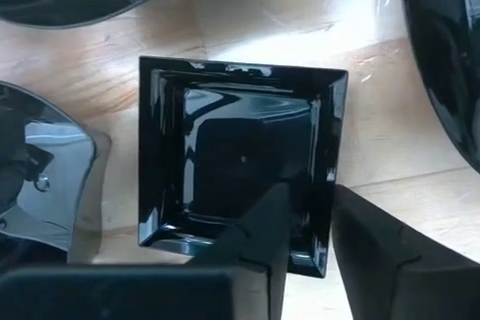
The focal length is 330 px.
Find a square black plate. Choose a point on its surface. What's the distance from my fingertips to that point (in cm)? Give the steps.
Where the fingertips would meet: at (310, 196), depth ≈ 10.9 cm
Square black plate: at (240, 120), depth ≈ 10.8 cm
Ahead = object depth − fingertip depth = 10.8 − 10.9 = -0.1 cm
Right of the fingertips ≈ -2.3 cm
Down from the fingertips ≈ -2.5 cm
Total distance = √(ahead² + right² + down²) = √((-0.1)² + (-2.3)² + (-2.5)²) = 3.4 cm
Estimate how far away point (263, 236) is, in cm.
6.9
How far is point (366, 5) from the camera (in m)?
0.097
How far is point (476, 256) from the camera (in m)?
0.108
